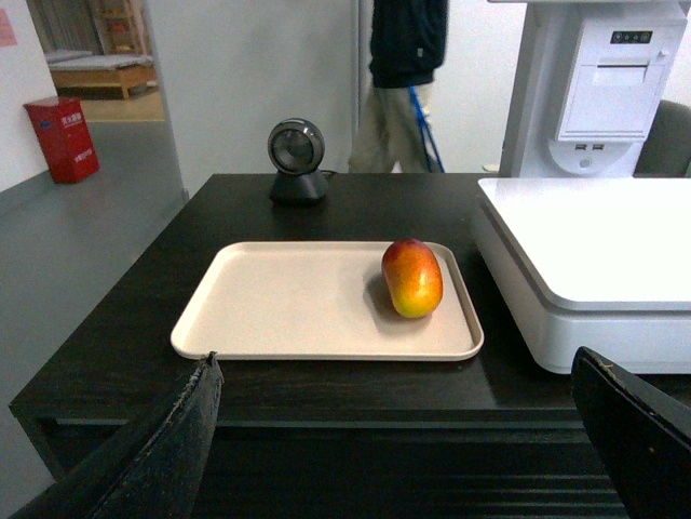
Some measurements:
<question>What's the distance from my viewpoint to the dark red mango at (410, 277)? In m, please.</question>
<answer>Approx. 0.440 meters.</answer>
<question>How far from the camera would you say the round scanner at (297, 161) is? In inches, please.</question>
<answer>Approx. 28.0 inches.</answer>
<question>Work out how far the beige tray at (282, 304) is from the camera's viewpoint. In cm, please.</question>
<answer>Approx. 48.5 centimeters.</answer>
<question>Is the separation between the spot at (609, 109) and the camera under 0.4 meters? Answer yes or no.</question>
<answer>No.</answer>
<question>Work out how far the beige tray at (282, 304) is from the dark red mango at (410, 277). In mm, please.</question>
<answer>Approx. 148 millimeters.</answer>
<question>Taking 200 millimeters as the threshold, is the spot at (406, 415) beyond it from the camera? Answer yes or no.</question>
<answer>Yes.</answer>
